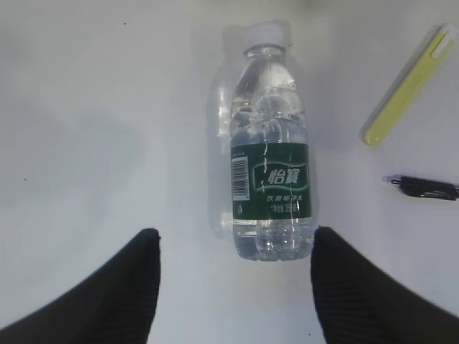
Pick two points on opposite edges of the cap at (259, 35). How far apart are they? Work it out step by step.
True span ≈ 3.1 cm
Endpoints: (243, 37), (283, 34)
Span in the image = sqrt((283 - 243)^2 + (37 - 34)^2) = 40 px
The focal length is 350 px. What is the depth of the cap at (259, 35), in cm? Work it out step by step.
Distance = focal length * true span / span in the image = 350 * 3.1 / 40 = 27.1 cm
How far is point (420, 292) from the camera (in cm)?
30.0
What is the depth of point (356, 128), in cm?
31.0
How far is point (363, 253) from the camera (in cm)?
30.1
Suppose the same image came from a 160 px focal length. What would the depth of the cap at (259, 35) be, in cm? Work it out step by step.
Distance = focal length * true span / span in the image = 160 * 3.1 / 40 = 12.4 cm
